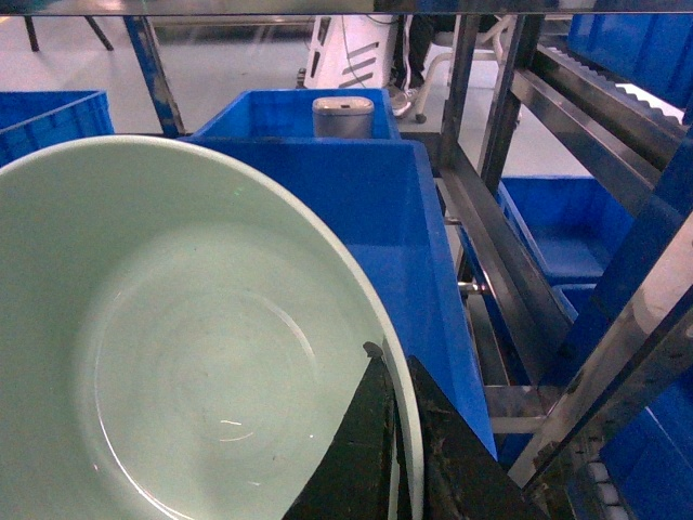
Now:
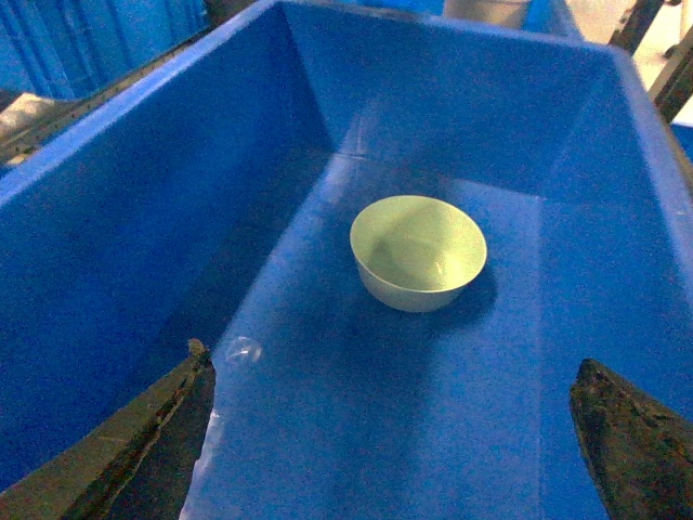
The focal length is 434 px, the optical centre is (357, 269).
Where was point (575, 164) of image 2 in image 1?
[408, 218]
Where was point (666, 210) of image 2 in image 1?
[429, 235]
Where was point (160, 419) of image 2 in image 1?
on the gripper
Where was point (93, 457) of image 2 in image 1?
on the gripper
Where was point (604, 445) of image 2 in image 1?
on the gripper
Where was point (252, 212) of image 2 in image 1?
hidden
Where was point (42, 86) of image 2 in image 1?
out of view
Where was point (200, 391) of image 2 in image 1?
on the gripper
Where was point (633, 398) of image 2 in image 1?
on the gripper
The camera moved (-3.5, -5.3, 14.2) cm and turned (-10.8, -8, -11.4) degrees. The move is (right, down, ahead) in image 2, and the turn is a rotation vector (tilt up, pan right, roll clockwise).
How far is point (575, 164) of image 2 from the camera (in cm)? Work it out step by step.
Match in image 1: (408, 218)
Lens distortion: small
Without the rotation = (408, 218) rotated by (10.8, 8, 11.4) degrees = (492, 148)
Disparity in x = 492 - 575 = -83 px
Pixels from centre = 492 - 357 = 135 px
Depth = (focal length * move right - pixels from centre * move ahead) / disparity = (434 * (-3.5) - 135 * 14.2) / (-83) = (-1519 - 1917) / (-83) = -3436 / (-83) = 41.4 cm
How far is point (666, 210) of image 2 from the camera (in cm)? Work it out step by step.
Match in image 1: (429, 235)
Lens distortion: small
Without the rotation = (429, 235) rotated by (10.8, 8, 11.4) degrees = (510, 171)
Disparity in x = 510 - 666 = -156 px
Pixels from centre = 510 - 357 = 153 px
Depth = (focal length * move right - pixels from centre * move ahead) / disparity = (434 * (-3.5) - 153 * 14.2) / (-156) = (-1519 - 2172.6) / (-156) = -3691.6 / (-156) = 23.7 cm
